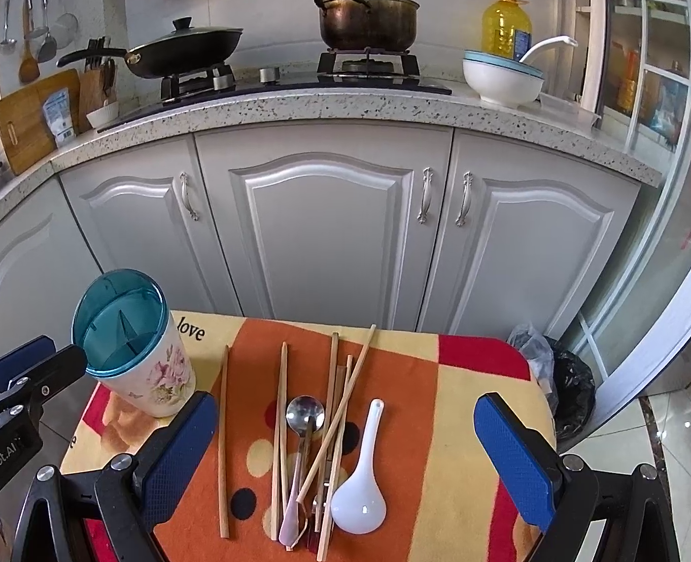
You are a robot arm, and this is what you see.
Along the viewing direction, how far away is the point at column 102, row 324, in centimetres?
27.5 cm
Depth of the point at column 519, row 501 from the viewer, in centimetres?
6.5 cm
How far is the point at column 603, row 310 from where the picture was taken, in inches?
23.9 in
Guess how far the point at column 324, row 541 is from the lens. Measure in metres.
0.199 m
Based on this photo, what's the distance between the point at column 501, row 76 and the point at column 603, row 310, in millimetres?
627 mm
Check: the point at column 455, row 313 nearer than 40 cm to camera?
no
